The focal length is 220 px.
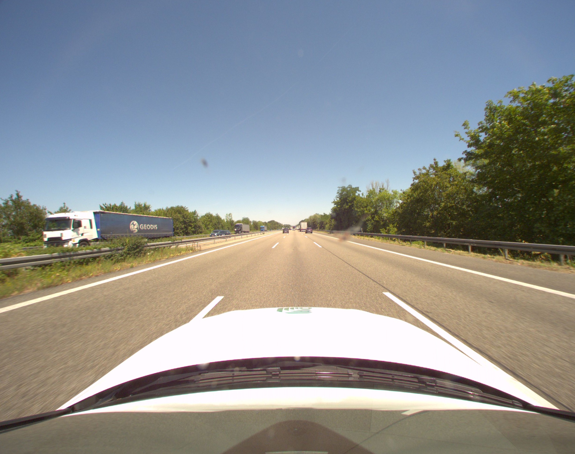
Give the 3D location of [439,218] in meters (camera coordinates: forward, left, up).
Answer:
(21.87, -15.03, 0.72)

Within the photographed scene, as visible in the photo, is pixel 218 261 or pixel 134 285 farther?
pixel 218 261

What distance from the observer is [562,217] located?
10.3 metres

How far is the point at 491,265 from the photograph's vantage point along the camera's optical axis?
8.04 meters

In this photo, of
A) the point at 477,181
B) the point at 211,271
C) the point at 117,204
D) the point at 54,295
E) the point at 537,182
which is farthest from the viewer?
the point at 117,204

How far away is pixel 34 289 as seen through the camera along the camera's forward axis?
18.7ft

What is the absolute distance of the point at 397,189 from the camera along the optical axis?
37.4 m

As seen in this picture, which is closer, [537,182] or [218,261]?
[218,261]

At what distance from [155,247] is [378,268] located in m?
12.0

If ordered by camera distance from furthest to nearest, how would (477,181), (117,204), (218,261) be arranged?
(117,204) → (477,181) → (218,261)

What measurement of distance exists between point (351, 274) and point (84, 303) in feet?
21.9

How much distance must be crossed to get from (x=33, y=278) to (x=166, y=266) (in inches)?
140

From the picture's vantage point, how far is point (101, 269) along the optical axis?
7772mm

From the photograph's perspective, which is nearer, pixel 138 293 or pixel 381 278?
pixel 138 293

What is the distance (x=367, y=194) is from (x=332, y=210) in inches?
888

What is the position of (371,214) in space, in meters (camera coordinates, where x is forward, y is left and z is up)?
(40.08, -14.97, 2.05)

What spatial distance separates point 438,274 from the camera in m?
6.65

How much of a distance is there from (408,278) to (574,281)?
4157 mm

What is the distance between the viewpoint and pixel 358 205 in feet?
145

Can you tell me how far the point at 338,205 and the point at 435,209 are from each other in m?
29.9

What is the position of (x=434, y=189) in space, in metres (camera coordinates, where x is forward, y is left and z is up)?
(19.93, -13.23, 3.34)

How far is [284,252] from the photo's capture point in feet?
43.8

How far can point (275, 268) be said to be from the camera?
816 centimetres
